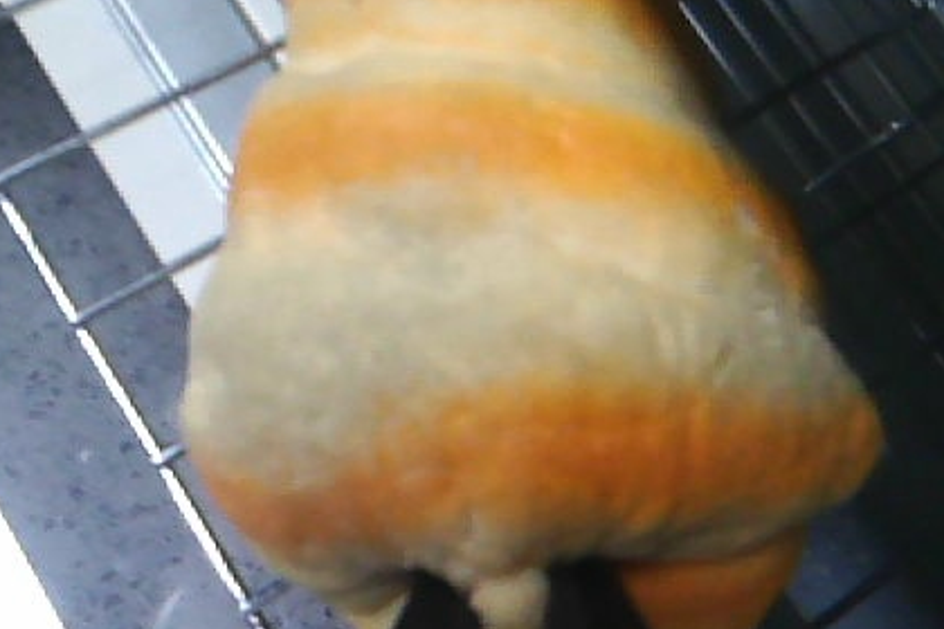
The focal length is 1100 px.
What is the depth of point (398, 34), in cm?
12.7
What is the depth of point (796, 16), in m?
0.254
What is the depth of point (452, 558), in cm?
10.6
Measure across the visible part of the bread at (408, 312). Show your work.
Actual size ~ 7.0 cm
Endpoints: (184, 431), (729, 144)
Size in the image = sqrt((729 - 184)**2 + (431 - 144)**2) = 616 px
